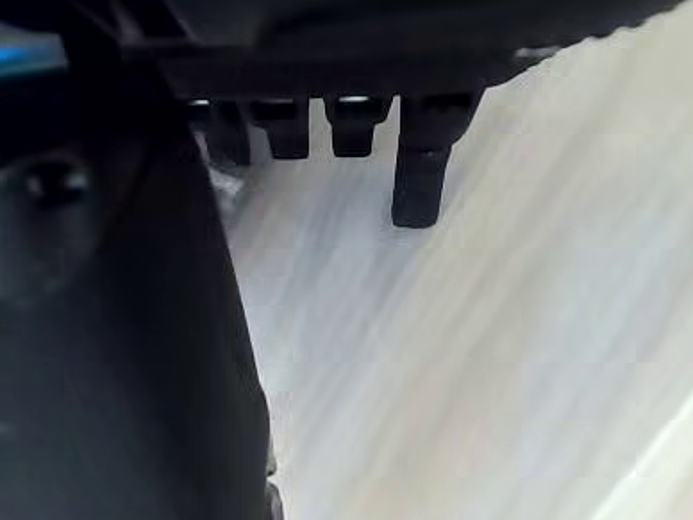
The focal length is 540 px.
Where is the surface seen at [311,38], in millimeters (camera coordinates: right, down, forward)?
(-4, -23, 56)

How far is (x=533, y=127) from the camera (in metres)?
0.155

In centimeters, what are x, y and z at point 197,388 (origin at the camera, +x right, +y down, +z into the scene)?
(-1.7, 1.5, 6.2)

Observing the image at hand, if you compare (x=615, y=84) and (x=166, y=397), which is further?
(x=615, y=84)

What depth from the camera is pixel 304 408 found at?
0.623ft

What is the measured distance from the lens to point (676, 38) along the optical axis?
0.137m

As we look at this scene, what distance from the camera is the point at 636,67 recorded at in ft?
0.465

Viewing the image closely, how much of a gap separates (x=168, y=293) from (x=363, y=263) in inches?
4.95

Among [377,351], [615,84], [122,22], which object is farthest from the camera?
[377,351]

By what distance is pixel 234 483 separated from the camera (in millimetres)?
71

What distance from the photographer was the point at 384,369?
0.175 meters

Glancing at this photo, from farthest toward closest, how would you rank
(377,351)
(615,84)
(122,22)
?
(377,351) → (615,84) → (122,22)

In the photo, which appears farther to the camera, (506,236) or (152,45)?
(506,236)

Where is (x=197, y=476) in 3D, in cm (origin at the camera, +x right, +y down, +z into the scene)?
(-1.7, 2.5, 6.3)

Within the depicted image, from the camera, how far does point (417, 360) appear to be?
0.169 meters

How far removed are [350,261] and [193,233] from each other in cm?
12.2

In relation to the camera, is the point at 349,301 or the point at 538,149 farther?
the point at 349,301

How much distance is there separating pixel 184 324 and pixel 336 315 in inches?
4.97

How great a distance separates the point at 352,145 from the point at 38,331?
0.097m

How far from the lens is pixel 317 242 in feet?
0.624

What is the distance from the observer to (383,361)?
0.175 metres

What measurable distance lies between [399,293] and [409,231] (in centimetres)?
2.0
